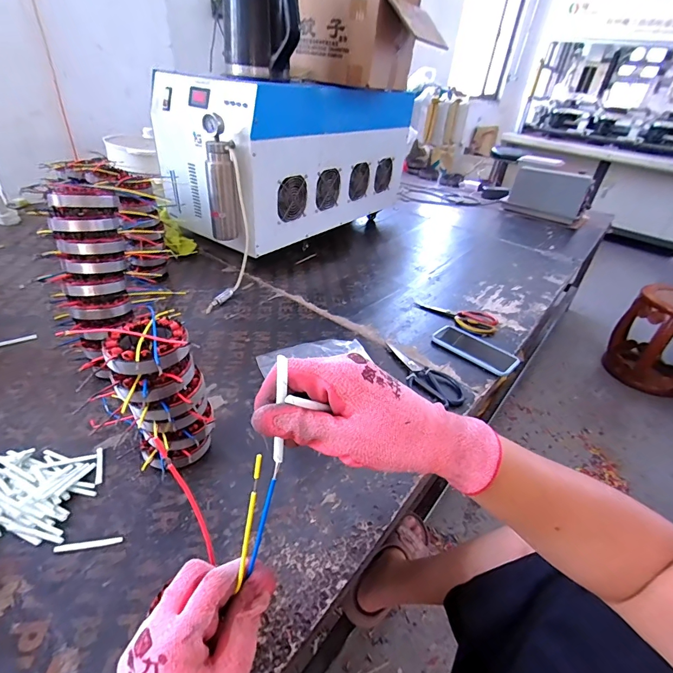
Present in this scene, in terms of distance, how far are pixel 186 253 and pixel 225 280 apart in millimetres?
194

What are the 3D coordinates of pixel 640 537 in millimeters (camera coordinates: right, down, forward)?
(212, 140, 266)

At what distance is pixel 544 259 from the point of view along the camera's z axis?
4.219ft

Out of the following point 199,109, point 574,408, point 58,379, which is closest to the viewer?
point 58,379

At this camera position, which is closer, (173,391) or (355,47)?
(173,391)

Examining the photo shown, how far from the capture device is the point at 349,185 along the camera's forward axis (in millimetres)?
1183

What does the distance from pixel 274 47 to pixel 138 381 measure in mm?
784

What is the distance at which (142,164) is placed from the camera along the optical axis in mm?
1116

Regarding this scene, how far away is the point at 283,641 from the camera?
0.36 metres

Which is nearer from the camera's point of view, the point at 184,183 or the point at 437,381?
the point at 437,381

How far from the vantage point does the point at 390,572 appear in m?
0.73

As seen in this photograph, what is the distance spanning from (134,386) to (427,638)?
86.9cm

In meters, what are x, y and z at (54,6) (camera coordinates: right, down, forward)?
(-0.840, -0.985, 1.138)

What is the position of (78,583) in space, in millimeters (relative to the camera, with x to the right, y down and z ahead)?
(-263, 252, 388)

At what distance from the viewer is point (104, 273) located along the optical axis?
23.30 inches

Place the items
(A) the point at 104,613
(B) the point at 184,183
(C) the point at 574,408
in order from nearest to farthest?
(A) the point at 104,613
(B) the point at 184,183
(C) the point at 574,408

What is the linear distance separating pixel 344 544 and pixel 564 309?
1953mm

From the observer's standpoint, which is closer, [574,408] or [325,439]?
[325,439]

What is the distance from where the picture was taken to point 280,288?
945 mm

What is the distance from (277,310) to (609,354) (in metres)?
1.54

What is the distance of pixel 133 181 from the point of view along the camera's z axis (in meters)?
0.82

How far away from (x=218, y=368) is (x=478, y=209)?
144.0 cm

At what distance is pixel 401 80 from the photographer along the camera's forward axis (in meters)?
1.09
